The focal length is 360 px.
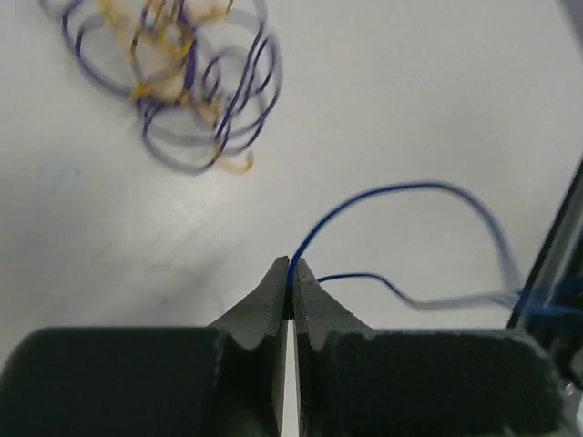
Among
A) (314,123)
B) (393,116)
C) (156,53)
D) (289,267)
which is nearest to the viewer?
(289,267)

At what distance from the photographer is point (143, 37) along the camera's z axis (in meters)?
0.172

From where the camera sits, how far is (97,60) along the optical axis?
16.2 cm

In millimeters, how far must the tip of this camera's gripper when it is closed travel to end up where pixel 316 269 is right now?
66

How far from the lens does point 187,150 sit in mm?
180

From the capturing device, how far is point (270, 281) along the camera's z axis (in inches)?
4.41

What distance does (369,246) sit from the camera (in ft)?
0.769

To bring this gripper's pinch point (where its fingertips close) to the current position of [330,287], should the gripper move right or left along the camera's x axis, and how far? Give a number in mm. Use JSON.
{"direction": "right", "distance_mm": 24}

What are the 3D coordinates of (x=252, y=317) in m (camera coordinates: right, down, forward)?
(-0.010, 0.022, 0.084)

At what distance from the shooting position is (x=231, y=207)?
189mm

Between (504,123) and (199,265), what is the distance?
30.2 centimetres

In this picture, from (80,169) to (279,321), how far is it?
0.411 feet

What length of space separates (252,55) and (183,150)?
0.071 m

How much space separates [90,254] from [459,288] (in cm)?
25.3

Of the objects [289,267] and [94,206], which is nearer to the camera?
[289,267]

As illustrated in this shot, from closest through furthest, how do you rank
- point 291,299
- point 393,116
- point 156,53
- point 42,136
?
point 291,299 < point 42,136 < point 156,53 < point 393,116

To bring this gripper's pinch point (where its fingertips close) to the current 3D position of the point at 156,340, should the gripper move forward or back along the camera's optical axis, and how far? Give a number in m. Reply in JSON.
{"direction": "back", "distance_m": 0.117}

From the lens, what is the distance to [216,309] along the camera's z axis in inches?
7.16

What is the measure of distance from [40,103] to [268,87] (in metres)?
0.111

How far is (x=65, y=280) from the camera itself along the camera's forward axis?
150mm

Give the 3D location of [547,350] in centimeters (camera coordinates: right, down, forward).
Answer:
(23.2, 11.5, 32.3)

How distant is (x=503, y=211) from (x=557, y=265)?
0.103m

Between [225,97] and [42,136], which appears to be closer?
[42,136]

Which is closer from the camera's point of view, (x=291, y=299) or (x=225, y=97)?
(x=291, y=299)

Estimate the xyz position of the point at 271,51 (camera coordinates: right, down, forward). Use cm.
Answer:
(-1.3, -10.1, 20.7)

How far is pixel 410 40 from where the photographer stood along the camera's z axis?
26.8 centimetres

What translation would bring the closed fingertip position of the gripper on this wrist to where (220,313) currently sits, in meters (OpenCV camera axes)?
(-0.036, 0.029, 0.033)
